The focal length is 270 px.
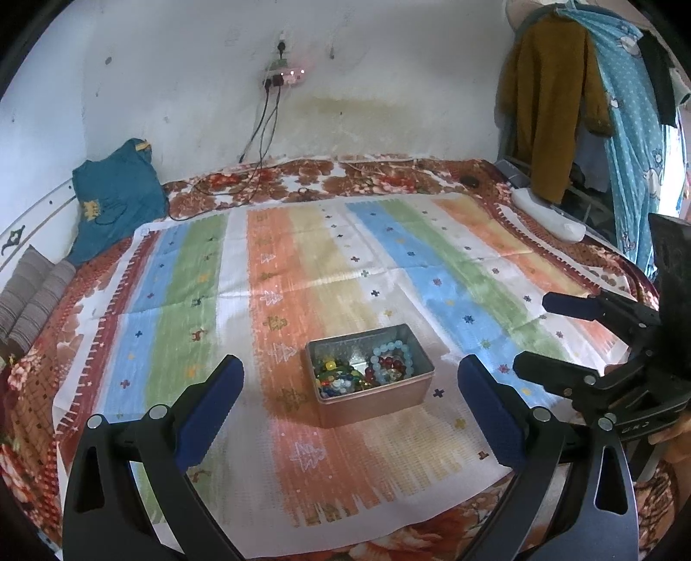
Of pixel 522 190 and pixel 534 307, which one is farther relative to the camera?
pixel 522 190

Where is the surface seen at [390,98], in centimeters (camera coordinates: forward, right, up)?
(96.3, 17.9, 83.2)

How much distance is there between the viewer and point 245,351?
37.4 cm

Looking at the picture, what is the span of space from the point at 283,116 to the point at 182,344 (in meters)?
0.964

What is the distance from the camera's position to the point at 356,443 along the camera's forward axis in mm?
275

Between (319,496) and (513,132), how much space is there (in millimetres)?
1656

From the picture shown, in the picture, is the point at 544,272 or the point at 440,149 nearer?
the point at 544,272

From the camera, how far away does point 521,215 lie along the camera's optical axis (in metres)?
0.921

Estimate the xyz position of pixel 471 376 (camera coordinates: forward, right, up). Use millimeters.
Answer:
(96, 50, -38)

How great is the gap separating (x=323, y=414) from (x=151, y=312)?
0.398 metres

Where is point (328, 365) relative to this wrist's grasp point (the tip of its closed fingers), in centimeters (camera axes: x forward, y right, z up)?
(22.8, -3.1, -7.8)

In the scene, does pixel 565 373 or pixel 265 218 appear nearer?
pixel 565 373

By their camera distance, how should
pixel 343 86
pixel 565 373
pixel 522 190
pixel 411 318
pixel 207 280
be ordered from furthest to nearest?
pixel 522 190
pixel 343 86
pixel 207 280
pixel 411 318
pixel 565 373

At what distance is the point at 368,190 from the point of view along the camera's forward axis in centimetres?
96.2

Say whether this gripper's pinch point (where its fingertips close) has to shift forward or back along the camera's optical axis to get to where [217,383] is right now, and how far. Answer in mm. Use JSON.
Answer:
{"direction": "back", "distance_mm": 44}

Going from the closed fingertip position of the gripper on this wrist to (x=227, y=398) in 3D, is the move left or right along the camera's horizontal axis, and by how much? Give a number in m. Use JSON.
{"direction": "left", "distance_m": 0.049}

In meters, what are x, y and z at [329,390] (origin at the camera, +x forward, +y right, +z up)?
(0.333, -0.027, -0.140)

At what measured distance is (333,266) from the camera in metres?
0.564

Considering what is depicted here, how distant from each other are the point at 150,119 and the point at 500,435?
4.401 feet

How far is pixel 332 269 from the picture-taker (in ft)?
1.819

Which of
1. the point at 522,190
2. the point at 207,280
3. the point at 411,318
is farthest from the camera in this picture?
the point at 522,190

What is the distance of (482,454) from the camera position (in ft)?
0.801

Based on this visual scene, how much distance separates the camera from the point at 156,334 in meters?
0.375

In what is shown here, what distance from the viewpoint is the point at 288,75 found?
77.0 centimetres

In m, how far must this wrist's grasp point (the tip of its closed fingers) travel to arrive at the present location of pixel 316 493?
0.209

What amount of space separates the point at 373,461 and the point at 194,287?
45.8 cm

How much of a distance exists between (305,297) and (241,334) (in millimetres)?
141
